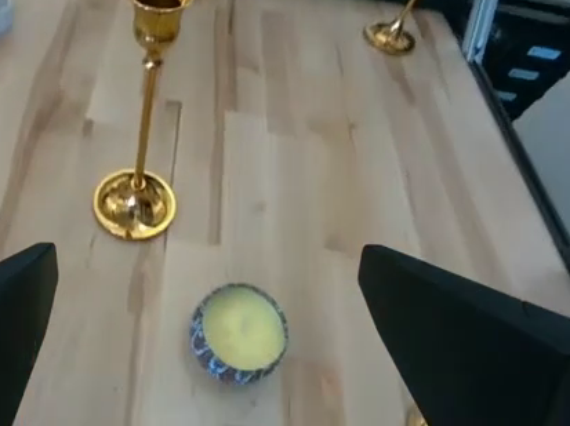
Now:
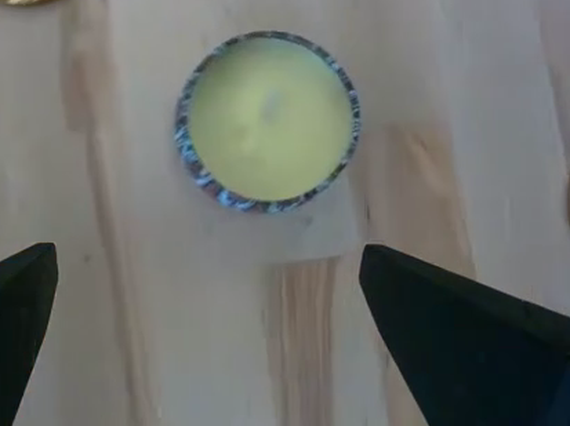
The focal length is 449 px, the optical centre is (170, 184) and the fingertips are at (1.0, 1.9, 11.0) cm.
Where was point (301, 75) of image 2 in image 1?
[261, 312]
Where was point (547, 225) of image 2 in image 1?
out of view
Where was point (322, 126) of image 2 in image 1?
[268, 339]
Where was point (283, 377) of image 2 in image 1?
out of view
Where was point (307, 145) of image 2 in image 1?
[260, 347]
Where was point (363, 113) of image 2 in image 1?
[289, 337]
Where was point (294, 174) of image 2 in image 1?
[251, 361]
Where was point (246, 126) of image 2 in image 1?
[231, 331]
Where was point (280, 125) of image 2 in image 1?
[247, 335]
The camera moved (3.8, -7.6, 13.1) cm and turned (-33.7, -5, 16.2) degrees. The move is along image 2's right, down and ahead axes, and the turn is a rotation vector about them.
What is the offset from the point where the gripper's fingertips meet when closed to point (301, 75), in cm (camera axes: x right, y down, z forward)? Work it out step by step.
Same point in image 1: (261, 312)
Lens distortion: small
With the camera's turn undone = (261, 312) rotated by (33.7, 5, -16.2) degrees = (301, 4)
Shift in y = 4 − 75 = -71 px
Pixels from centre = 4 − 184 = -180 px
Depth = (focal length × move down − pixels from centre × move ahead) / shift = (449 × (-7.6) − (-180) × 13.1) / (-71) = (-3412.4 − (-2358)) / (-71) = -1054.4 / (-71) = 14.9 cm
Right of the camera = (x − centre x) × depth / focal length = (301 − 170) × 14.9 / 449 = 4.3 cm
Down from the camera = (y − centre y) × depth / focal length = (75 − 184) × 14.9 / 449 = -3.6 cm
From the fingertips = (right, down, depth) − fingertips = (4.3, -3.6, 14.9) − (1.0, 1.9, 11.0) = (3.3, -5.5, 3.9) cm
Would closing now pinch that exact spot? no
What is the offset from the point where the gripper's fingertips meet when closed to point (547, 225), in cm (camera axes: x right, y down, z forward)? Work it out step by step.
Same point in image 1: out of view, so can't triangulate
Depth by eye ≈ 18.0 cm
Right of the camera ≈ 15.3 cm
Down from the camera ≈ 1.7 cm
From the fingertips = (right, down, depth) − fingertips = (15.3, 1.7, 18.0) − (1.0, 1.9, 11.0) = (14.3, -0.2, 7.0) cm
Would closing now pinch that exact spot? no
